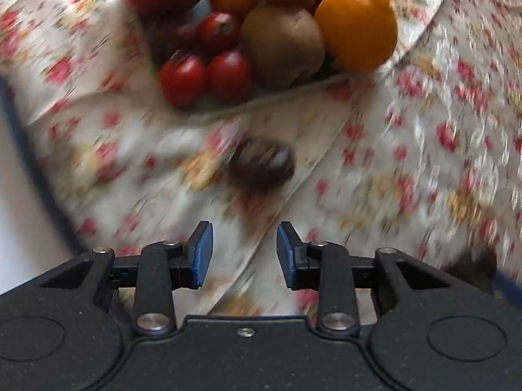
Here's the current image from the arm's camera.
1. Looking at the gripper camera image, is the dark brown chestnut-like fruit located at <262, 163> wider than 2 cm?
yes
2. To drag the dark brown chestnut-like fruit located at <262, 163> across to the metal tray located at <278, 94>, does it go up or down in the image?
up
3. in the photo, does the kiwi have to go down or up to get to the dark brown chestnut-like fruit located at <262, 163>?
down
